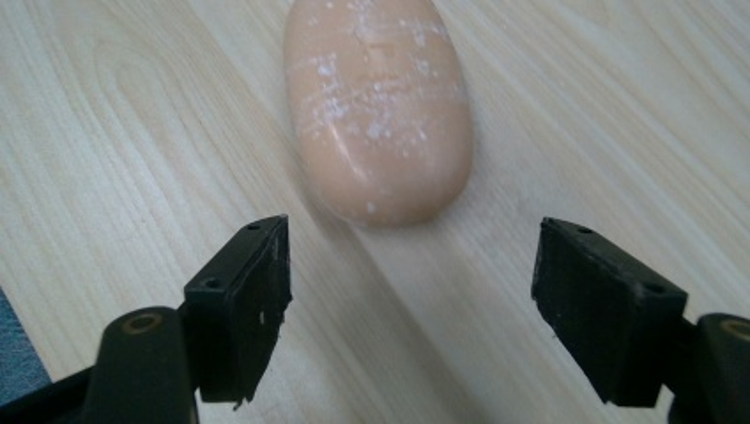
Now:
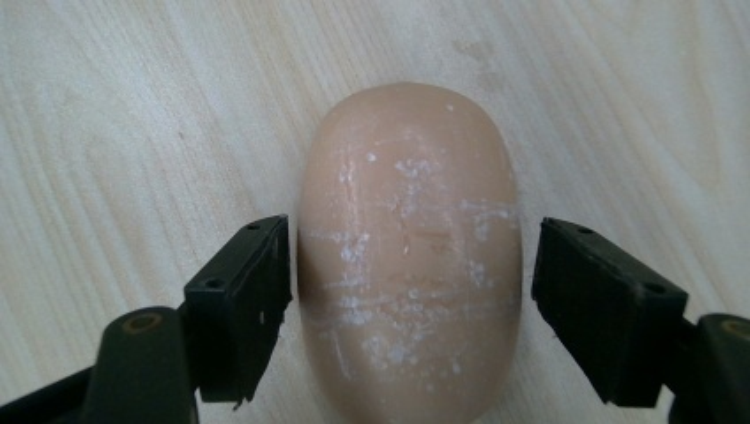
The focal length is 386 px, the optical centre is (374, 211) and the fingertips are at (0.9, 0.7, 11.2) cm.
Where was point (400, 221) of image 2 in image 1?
[357, 40]
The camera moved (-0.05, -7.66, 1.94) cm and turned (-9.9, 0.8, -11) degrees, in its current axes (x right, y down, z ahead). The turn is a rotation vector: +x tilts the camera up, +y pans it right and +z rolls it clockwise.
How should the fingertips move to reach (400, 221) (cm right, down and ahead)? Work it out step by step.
Same point in image 1: (357, 40)
Lens distortion: small
Without the rotation = (357, 40) rotated by (9.9, -0.8, 11) degrees = (393, -48)
Disparity in y = -48 - 221 = -269 px
Pixels from centre = -48 - 211 = -259 px
Depth = (focal length × move down - pixels from centre × move ahead) / disparity = (386 × (-7.66) - (-259) × 1.94) / (-269) = (-2956.76 - (-502.46)) / (-269) = -2454.3 / (-269) = 9.1 cm
Right of the camera = (x - centre x) × depth / focal length = (400 - 374) × 9.1 / 386 = 0.6 cm
Down from the camera = (y - centre y) × depth / focal length = (221 - 211) × 9.1 / 386 = 0.2 cm
Offset = (right, down, depth) - fingertips = (0.6, 0.2, 9.1) - (0.9, 0.7, 11.2) = (-0.3, -0.5, -2.1) cm
Between the fingers? maybe
